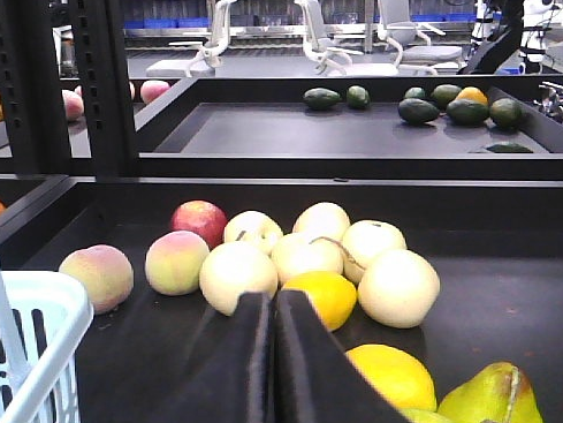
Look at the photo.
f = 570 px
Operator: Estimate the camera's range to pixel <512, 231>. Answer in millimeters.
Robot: Depth: 824 millimeters.
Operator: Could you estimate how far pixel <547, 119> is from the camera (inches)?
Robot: The camera is 46.8 inches from pixel <547, 119>.
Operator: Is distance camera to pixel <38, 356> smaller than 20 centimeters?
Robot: nope
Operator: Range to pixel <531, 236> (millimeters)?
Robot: Pixel <531, 236> sits about 809 millimeters away.
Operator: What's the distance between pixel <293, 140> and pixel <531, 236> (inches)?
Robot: roughly 22.9 inches
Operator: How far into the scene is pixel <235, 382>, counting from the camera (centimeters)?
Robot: Around 8.2 centimeters.
